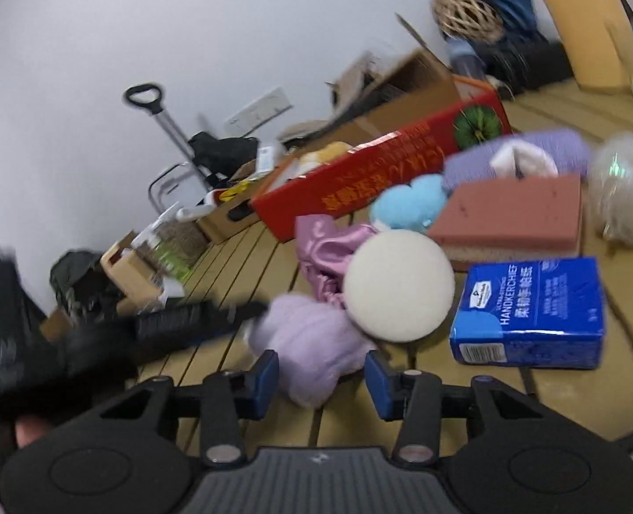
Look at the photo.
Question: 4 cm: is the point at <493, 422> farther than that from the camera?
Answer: yes

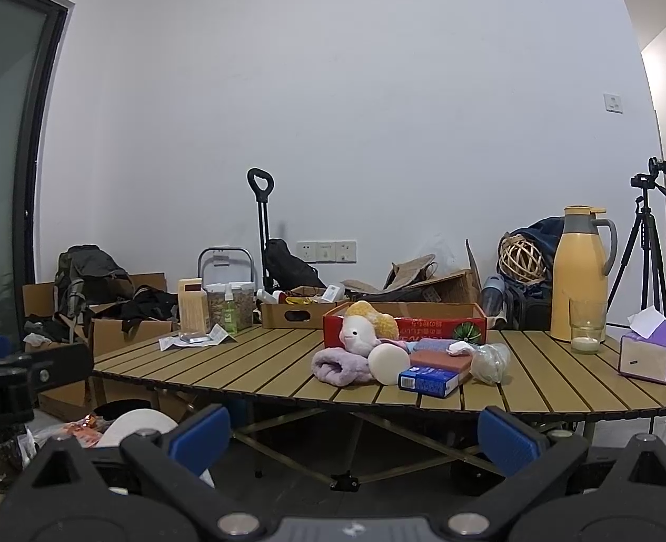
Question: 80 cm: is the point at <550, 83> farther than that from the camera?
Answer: yes

